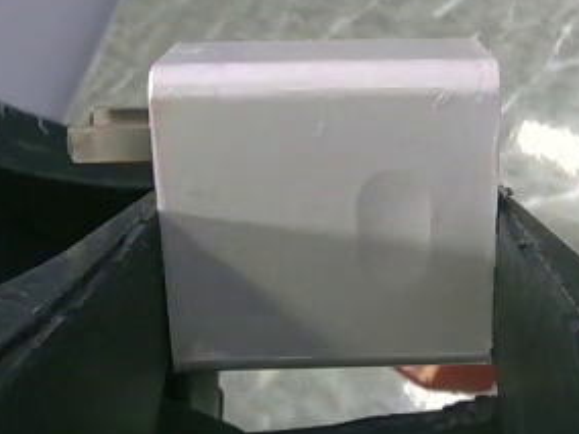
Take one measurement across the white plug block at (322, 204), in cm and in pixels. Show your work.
Actual size ≈ 5.4 cm
Edges: (157, 207), (496, 201)
Size in the image = √((496 − 157)² + (207 − 201)²) = 339 px
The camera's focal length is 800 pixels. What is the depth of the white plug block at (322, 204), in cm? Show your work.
Distance = focal length × actual size / size in the image = 800 × 5.4 / 339 = 12.7 cm
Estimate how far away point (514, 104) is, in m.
0.434
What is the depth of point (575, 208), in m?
0.398
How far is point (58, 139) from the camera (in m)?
0.185
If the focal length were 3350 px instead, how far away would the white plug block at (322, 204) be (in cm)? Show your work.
Distance = focal length × actual size / size in the image = 3350 × 5.4 / 339 = 53.4 cm
